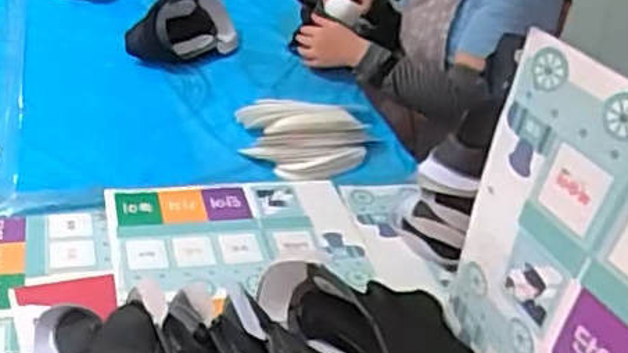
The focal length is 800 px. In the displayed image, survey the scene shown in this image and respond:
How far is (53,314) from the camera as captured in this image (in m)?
0.912

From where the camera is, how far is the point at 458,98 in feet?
5.624

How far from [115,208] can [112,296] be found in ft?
0.709

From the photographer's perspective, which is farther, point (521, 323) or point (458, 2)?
point (458, 2)

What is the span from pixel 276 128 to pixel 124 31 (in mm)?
496

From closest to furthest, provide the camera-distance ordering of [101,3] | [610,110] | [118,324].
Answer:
1. [610,110]
2. [118,324]
3. [101,3]

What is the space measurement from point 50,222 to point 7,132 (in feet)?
1.058

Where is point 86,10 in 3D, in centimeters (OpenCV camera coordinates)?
(-56.5, -41.6, 191.9)

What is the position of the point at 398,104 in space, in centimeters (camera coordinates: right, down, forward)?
(17.5, -15.5, 175.7)

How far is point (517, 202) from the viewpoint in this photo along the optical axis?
2.744ft

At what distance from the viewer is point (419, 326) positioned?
39.28 inches

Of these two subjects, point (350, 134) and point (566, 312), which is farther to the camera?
point (350, 134)

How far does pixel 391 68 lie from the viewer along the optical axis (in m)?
1.749

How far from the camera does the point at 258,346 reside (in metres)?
0.880

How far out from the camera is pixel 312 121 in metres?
1.502

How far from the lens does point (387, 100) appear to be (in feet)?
5.770

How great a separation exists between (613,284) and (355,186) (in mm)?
706

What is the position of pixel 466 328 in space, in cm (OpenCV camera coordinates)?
(16.7, 17.1, 95.1)

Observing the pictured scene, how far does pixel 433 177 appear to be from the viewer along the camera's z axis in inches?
51.28

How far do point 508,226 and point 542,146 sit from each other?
0.101 metres

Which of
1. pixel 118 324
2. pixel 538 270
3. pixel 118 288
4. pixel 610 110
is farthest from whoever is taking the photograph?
pixel 118 288

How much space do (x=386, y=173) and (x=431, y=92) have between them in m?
0.359

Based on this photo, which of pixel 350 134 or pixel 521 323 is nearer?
pixel 521 323
